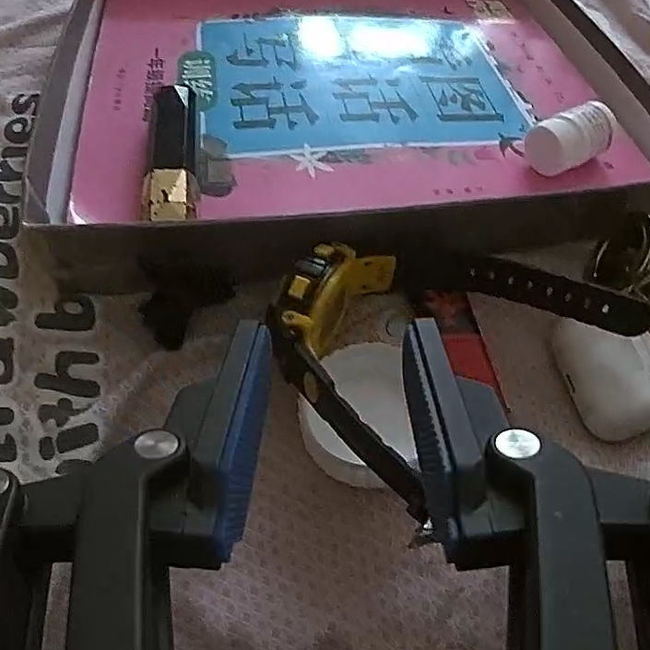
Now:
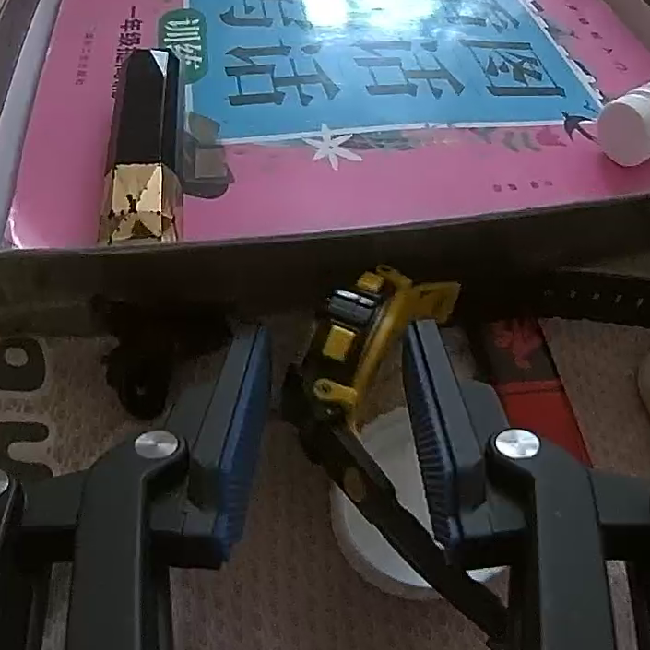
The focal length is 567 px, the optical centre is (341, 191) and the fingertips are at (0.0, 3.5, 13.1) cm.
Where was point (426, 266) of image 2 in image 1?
[374, 243]
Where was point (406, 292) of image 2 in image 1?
[352, 261]
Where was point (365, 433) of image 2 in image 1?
[327, 359]
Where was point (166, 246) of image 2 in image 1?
[189, 222]
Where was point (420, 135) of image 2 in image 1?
[380, 152]
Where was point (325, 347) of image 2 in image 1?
[290, 289]
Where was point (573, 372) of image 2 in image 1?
[493, 331]
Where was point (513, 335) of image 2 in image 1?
[442, 300]
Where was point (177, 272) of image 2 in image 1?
[197, 241]
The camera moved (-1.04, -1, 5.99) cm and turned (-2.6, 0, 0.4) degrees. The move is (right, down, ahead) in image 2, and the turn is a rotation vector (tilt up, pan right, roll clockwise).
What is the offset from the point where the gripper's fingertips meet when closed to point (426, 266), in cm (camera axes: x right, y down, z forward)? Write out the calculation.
Match in image 1: (374, 243)
Lens distortion: small
With the camera's turn undone = (374, 243) rotated by (2.6, 0, -0.4) degrees = (374, 217)
Shift in x = 374 − 426 = -52 px
Pixels from centre = 374 − 341 = 33 px
Depth = (focal length × move right − pixels from centre × move ahead) ÷ shift = (567 × (-1.04) − 33 × 5.99) ÷ (-52) = (-589.68 − 197.67) ÷ (-52) = -787.35 ÷ (-52) = 15.1 cm
Right of the camera = (x − centre x) × depth ÷ focal length = (426 − 341) × 15.1 ÷ 567 = 2.3 cm
Down from the camera = (y − centre y) × depth ÷ focal length = (266 − 191) × 15.1 ÷ 567 = 2.0 cm
From the fingertips = (right, down, depth) − fingertips = (2.3, 2.0, 15.1) − (0.0, 3.5, 13.1) = (2.3, -1.5, 2.0) cm
Between the fingers? no
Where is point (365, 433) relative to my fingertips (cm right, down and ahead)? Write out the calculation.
Match in image 1: (327, 359)
Lens distortion: too large to triangulate
Estimated depth ≈ 12.9 cm
Right of the camera ≈ 0.6 cm
Down from the camera ≈ 5.9 cm
From the fingertips = (right, down, depth) − fingertips = (0.6, 5.9, 12.9) − (0.0, 3.5, 13.1) = (0.6, 2.4, -0.2) cm
Between the fingers? no
